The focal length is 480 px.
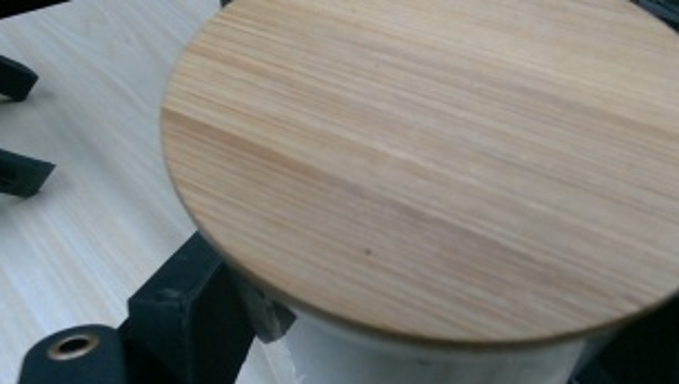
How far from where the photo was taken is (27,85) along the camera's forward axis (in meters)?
0.341

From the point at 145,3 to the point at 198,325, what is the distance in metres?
0.448

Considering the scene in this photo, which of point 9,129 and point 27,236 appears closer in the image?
point 27,236

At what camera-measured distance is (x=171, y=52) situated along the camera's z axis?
39.8 centimetres

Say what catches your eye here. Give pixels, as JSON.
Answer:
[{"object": "round wooden lid", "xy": [458, 134]}]

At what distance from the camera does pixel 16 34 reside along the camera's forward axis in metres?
0.402

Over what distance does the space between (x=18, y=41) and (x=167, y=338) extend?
1.389 ft

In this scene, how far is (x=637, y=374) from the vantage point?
0.070 meters

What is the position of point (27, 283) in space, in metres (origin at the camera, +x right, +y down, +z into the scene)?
(-0.159, 0.047, 0.254)

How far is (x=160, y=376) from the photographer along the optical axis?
6.7 centimetres

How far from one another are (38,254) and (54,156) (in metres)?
0.076

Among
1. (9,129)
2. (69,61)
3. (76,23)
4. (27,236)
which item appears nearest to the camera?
(27,236)

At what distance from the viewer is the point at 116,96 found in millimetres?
358

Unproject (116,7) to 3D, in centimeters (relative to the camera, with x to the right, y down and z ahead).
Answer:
(-19.3, -16.0, 43.9)

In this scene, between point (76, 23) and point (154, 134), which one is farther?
point (76, 23)

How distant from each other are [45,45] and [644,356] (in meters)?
0.447

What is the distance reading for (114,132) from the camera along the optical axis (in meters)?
0.332

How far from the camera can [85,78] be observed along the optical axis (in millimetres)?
369
